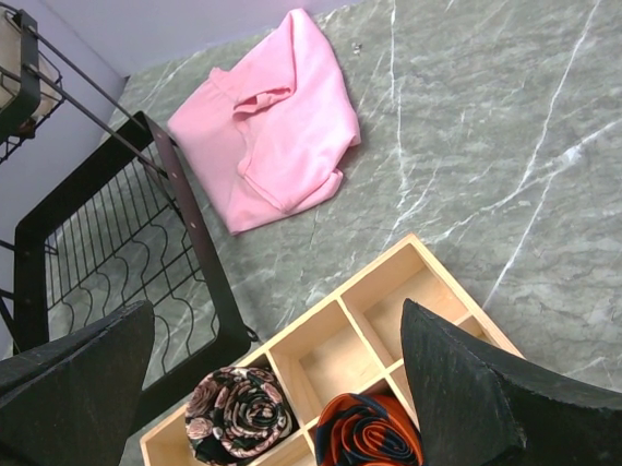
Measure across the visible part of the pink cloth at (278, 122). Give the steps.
Real size ≈ 22.3 cm
Opposite edges: (195, 172), (343, 85)
Size in pixels = √((343 − 195)² + (172 − 85)²) = 172 px
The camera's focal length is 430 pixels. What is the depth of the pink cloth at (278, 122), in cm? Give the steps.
Distance from the camera = focal length × real size / size in pixels = 430 × 22.3 / 172 = 55.8 cm
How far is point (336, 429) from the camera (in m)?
0.303
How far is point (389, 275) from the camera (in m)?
0.359
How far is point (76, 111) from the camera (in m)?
0.804
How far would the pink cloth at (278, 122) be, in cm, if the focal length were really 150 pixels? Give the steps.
Distance from the camera = focal length × real size / size in pixels = 150 × 22.3 / 172 = 19.4 cm
